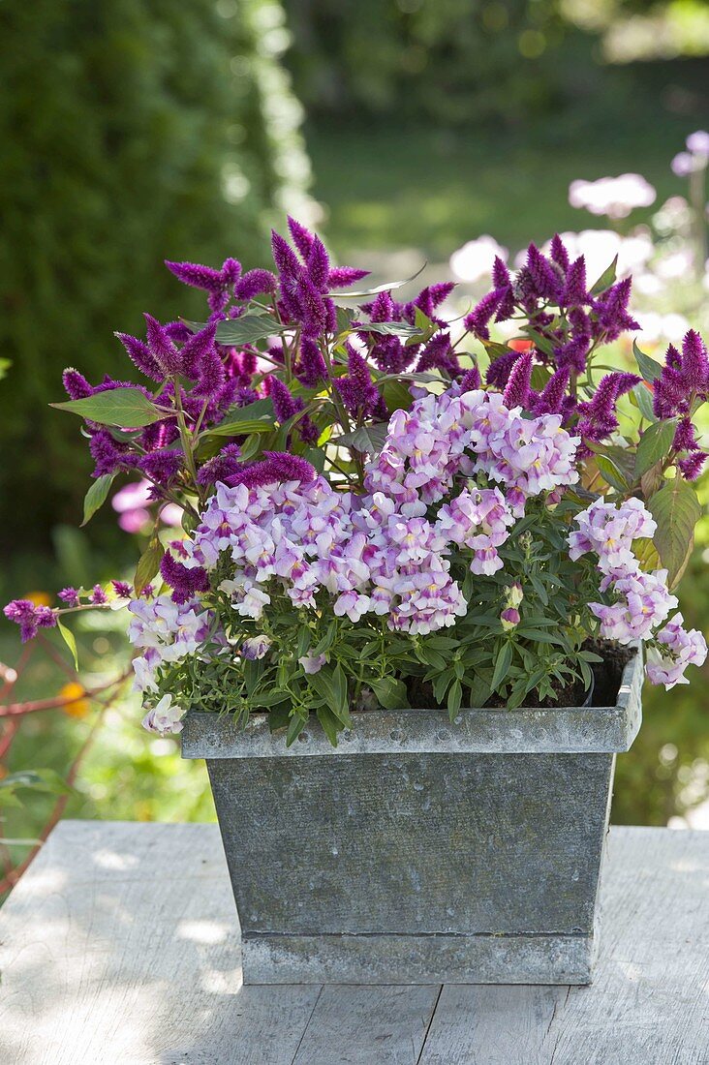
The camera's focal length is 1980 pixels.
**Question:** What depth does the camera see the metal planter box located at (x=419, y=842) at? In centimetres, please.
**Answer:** 136

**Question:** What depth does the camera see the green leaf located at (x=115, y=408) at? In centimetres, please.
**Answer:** 131

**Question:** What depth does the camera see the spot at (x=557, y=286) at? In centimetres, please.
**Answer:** 140

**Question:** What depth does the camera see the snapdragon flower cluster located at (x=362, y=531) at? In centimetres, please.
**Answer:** 130

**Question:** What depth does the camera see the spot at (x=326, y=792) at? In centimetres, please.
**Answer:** 135

